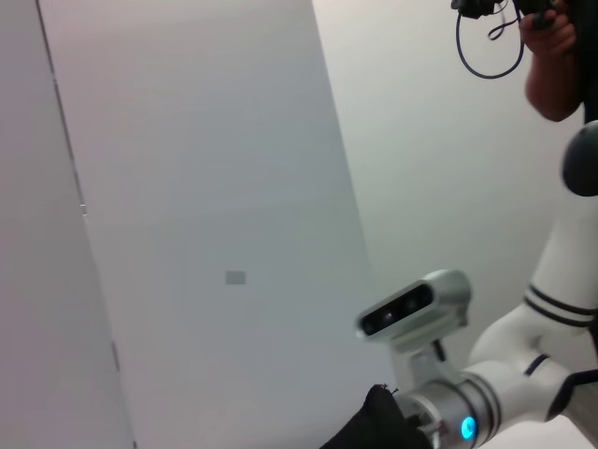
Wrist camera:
**Question:** Estimate the camera's range to the spot at (530, 239). Use a full sentence.
**Answer:** The spot at (530, 239) sits 171.8 centimeters from the camera.

**Question:** Estimate how far from the lens the spot at (304, 60) is. Use a full sentence.
**Answer:** The z-distance from the camera to the spot at (304, 60) is 84.5 centimeters.

**Question:** As seen in the photo, which lies farther from the camera: the spot at (334, 365) or the spot at (505, 143)? Use a full sentence.
**Answer:** Of the spot at (334, 365) and the spot at (505, 143), the more distant from the viewpoint is the spot at (505, 143).

